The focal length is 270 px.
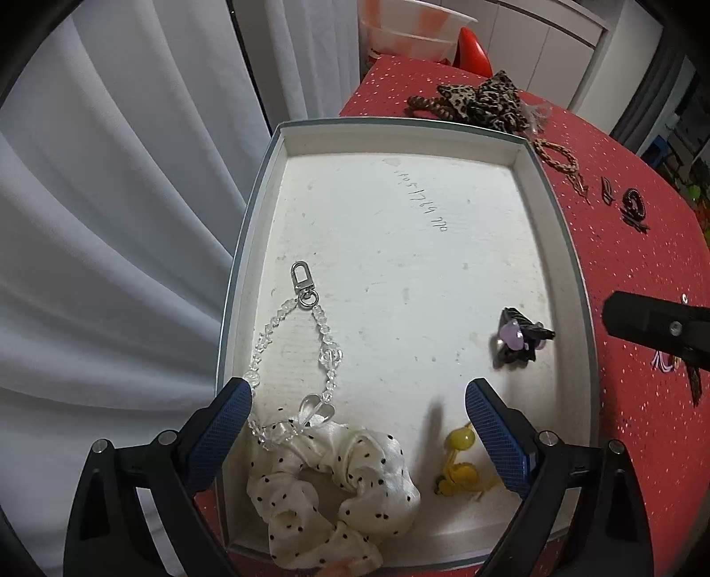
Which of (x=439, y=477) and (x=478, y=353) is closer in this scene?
(x=439, y=477)

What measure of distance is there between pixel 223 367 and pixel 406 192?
16.6 cm

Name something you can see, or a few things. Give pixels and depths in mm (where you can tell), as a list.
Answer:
- braided tan cord (559, 160)
- white tray (550, 187): 155 mm
- clear bead chain (293, 351)
- cream polka-dot scrunchie (329, 488): 125 mm
- red speckled bench (621, 249)
- lilac stone (519, 340): 131 mm

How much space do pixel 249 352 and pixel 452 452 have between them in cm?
13.0

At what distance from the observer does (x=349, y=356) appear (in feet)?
0.50

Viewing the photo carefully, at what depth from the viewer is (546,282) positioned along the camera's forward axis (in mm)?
163

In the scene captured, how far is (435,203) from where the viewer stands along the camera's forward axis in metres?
0.18

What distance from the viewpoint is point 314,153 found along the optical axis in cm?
20.5

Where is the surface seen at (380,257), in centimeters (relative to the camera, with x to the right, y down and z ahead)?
(1.4, -2.8, 17.1)

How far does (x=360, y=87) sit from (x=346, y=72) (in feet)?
1.89

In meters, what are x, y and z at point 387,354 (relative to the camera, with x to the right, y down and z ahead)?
(0.017, 0.030, 0.152)

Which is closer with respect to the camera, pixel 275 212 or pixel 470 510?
pixel 470 510

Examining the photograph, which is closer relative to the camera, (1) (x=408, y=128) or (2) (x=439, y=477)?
(2) (x=439, y=477)

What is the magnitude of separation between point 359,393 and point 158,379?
328mm

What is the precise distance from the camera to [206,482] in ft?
0.20

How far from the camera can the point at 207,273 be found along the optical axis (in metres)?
0.34

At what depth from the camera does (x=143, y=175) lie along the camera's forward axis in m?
0.17

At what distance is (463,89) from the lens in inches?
8.11
